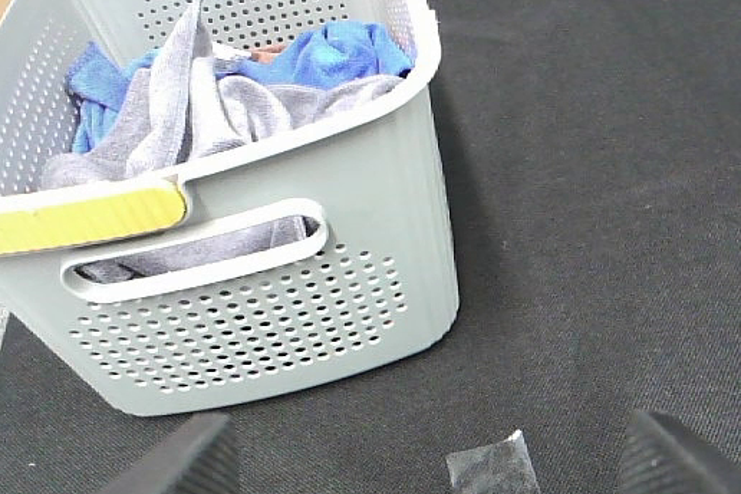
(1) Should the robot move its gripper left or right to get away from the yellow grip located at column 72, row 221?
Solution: Right
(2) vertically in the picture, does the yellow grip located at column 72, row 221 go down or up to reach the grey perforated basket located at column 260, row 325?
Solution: Down
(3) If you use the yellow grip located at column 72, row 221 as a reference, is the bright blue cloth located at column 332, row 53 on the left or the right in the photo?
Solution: Right
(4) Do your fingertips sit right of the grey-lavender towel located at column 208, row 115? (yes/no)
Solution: Yes
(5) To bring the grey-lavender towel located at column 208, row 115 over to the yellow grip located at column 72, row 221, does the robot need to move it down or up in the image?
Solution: Down
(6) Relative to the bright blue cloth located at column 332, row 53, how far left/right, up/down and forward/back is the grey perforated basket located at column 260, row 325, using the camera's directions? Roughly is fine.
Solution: 20 mm to the left; 185 mm down; 136 mm back
